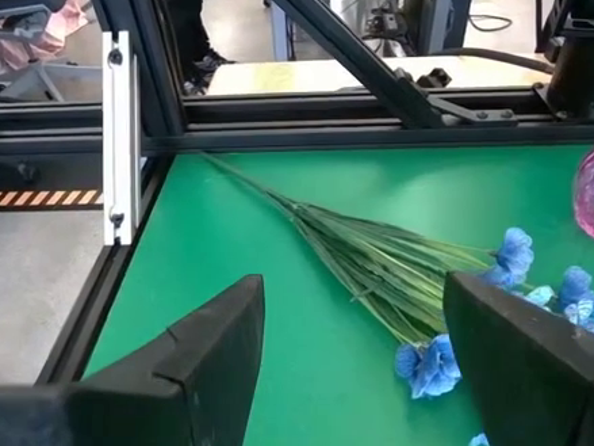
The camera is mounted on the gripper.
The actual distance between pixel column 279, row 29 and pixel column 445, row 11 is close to five hundred ninety-three millimetres.
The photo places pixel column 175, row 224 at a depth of three hundred eighteen millimetres.
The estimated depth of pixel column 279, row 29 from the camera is one thousand five hundred seventy-seven millimetres.
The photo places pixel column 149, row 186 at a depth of three hundred fifty-one millimetres.
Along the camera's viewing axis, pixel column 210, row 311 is eighty-two millimetres out.
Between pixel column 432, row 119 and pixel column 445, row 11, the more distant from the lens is pixel column 445, row 11.
